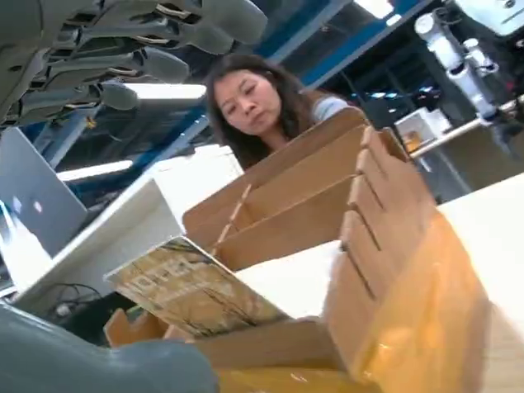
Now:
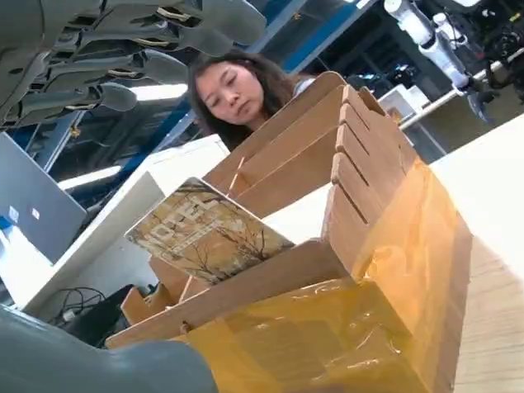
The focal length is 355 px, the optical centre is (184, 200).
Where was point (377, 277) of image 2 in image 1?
[381, 373]
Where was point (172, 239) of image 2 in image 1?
[154, 291]
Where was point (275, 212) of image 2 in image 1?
[275, 259]
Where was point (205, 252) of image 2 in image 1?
[188, 307]
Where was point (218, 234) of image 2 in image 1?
[204, 294]
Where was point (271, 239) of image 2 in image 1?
[264, 308]
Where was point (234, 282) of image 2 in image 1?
[219, 343]
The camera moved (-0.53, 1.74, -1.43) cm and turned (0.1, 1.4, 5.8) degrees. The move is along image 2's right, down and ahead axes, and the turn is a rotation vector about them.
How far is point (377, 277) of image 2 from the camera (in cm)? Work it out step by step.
Match in image 1: (381, 373)
Lens distortion: small
With the camera's turn undone = (381, 373) rotated by (-0.1, -1.4, -5.8) degrees = (386, 351)
Disparity in y = 351 - 277 = 74 px
Pixels from centre = 351 - 200 = 151 px
Depth = (focal length * move down - pixels from centre * move ahead) / disparity = (355 * 1.74 - 151 * (-1.43)) / 74 = (617.7 - (-215.93)) / 74 = 833.63 / 74 = 11.3 cm
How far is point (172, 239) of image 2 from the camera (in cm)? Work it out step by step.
Match in image 1: (154, 291)
Lens distortion: small
With the camera's turn undone = (154, 291) rotated by (-0.1, -1.4, -5.8) degrees = (155, 295)
Disparity in y = 295 - 239 = 56 px
Pixels from centre = 295 - 200 = 95 px
Depth = (focal length * move down - pixels from centre * move ahead) / disparity = (355 * 1.74 - 95 * (-1.43)) / 56 = (617.7 - (-135.85)) / 56 = 753.55 / 56 = 13.5 cm
